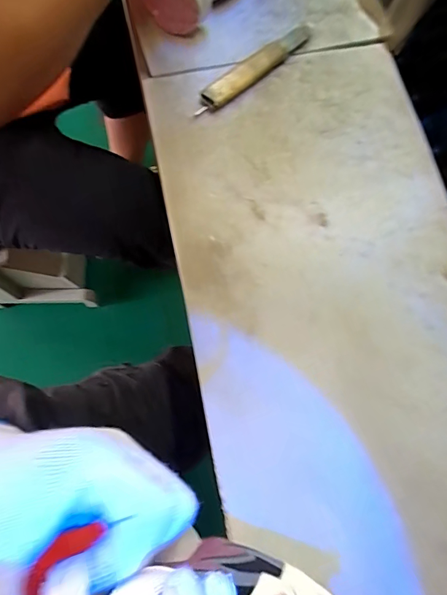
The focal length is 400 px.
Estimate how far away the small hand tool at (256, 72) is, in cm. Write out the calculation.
Opposite edges: (194, 114), (310, 29)
Physical size across the view ≈ 16.4 cm
Apparent size = √((310 − 194)² + (114 − 29)²) = 144 px
Distance from the camera = focal length × physical size / apparent size = 400 × 16.4 / 144 = 45.6 cm
